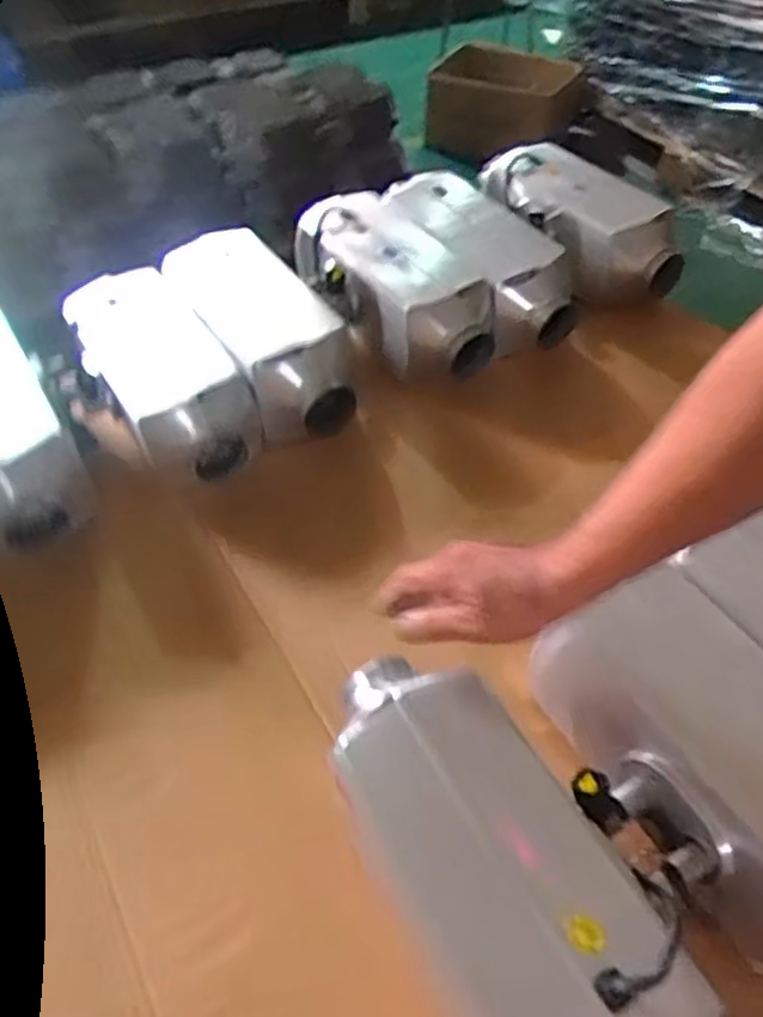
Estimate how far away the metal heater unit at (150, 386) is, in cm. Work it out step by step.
Opposite edges: (76, 290), (229, 474)
Actual size: about 30.5 cm
Size in pixels = sqrt((229 - 76)^2 + (474 - 290)^2) = 239 px
Focal length: about 760 px
Depth = focal length * actual size / size in pixels = 760 * 30.5 / 239 = 97.0 cm
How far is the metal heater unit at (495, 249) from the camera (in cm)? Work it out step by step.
Opposite edges: (427, 171), (554, 346)
Actual size: about 32.5 cm
Size in pixels = sqrt((554 - 427)^2 + (346 - 171)^2) = 216 px
Depth = focal length * actual size / size in pixels = 760 * 32.5 / 216 = 114.4 cm
